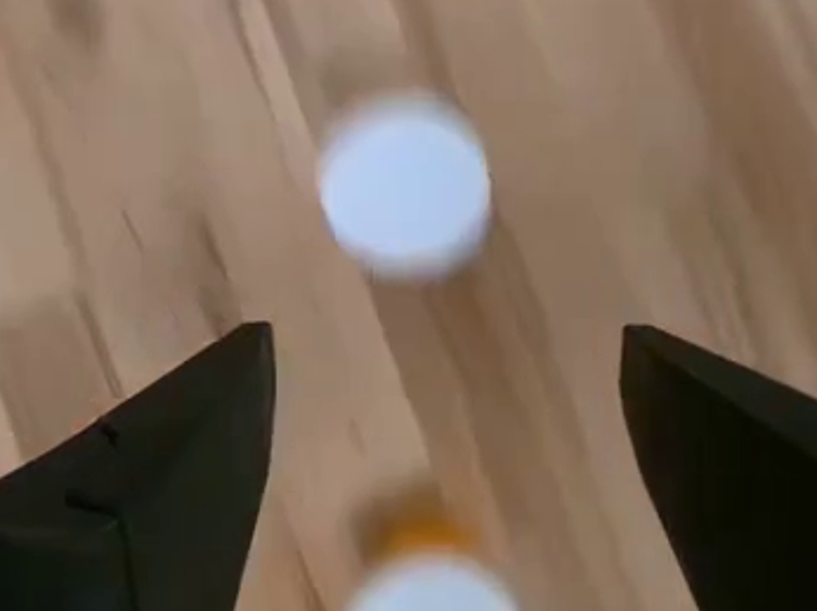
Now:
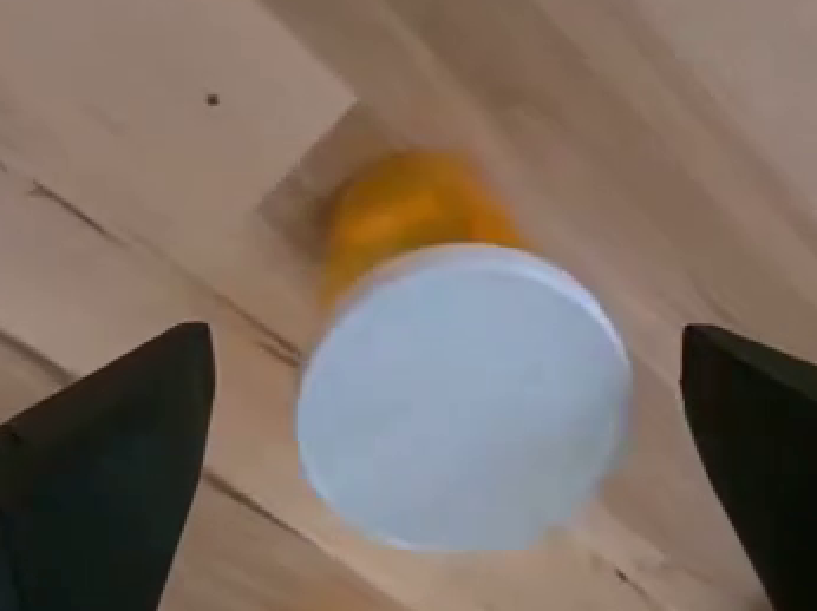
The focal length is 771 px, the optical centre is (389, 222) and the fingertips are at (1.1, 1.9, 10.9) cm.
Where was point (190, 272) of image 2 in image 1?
[298, 539]
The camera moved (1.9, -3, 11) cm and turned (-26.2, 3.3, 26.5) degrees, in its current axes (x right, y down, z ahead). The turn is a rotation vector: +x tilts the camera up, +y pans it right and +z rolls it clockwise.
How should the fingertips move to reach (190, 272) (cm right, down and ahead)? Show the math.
In image 1: (298, 539)
Lens distortion: small
Corrected for the turn = (298, 539) rotated by (26.2, -3.3, -26.5) degrees = (325, 198)
Parallax in x = 325 - 190 = 135 px
Pixels from centre = 325 - 389 = -64 px
Depth = (focal length × move right - pixels from centre × move ahead) / parallax = (771 × 1.9 - (-64) × 11) / 135 = (1464.9 - (-704)) / 135 = 2168.9 / 135 = 16.1 cm
Right of the camera = (x - centre x) × depth / focal length = (190 - 389) × 16.1 / 771 = -4.2 cm
Down from the camera = (y - centre y) × depth / focal length = (272 - 222) × 16.1 / 771 = 1.0 cm
Offset = (right, down, depth) - fingertips = (-4.2, 1.0, 16.1) - (1.1, 1.9, 10.9) = (-5.3, -0.9, 5.2) cm
Between the fingers? no
